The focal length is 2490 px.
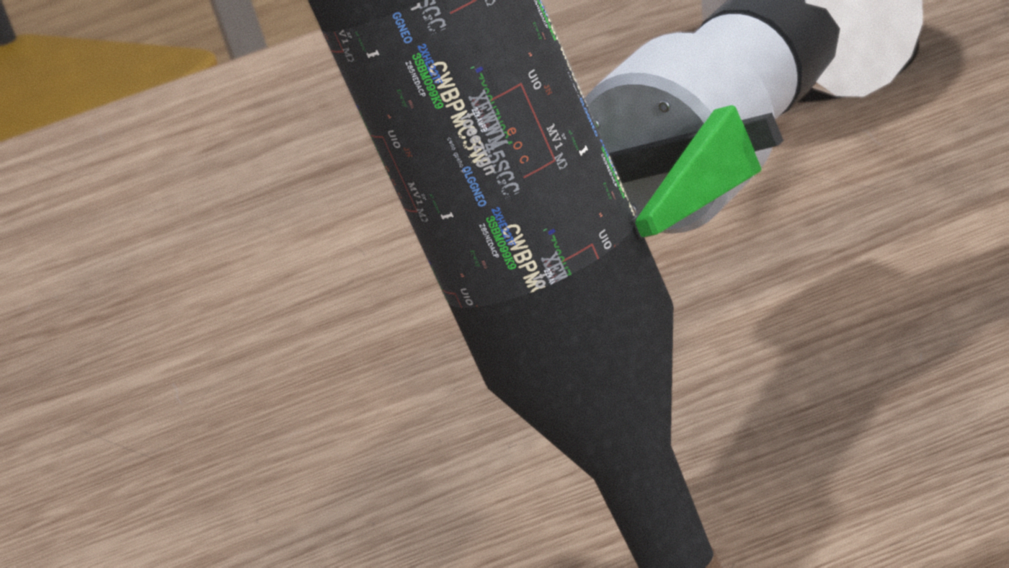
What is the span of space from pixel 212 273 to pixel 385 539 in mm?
320

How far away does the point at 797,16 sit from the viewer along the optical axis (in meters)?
1.04

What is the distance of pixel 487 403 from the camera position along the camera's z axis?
3.758 feet

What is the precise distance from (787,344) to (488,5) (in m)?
0.32

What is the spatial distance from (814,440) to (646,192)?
0.14 metres

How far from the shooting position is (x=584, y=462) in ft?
3.02

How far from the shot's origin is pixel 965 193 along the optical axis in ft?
3.92

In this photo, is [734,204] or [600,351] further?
[734,204]

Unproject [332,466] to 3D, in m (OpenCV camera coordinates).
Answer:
(-0.078, 0.083, 1.133)

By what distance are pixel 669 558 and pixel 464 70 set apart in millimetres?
207

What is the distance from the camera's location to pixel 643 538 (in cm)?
93.0

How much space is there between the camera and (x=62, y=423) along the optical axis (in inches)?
48.91

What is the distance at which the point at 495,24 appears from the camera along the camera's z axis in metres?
0.85

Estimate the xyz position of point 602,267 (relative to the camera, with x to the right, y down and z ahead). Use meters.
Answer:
(0.035, -0.006, 0.881)

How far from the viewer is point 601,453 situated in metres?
0.91

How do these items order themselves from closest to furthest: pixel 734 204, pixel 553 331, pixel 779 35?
pixel 553 331 < pixel 779 35 < pixel 734 204

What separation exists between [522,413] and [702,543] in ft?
0.29

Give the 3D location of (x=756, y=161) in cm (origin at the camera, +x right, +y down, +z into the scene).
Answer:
(9.6, -4.7, 94.6)

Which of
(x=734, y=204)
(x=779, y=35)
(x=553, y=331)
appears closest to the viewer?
(x=553, y=331)

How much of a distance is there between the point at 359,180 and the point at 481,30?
554 mm

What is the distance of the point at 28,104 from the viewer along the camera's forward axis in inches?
118.57

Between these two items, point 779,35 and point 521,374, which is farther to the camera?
point 779,35

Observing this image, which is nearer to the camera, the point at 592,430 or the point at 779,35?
the point at 592,430
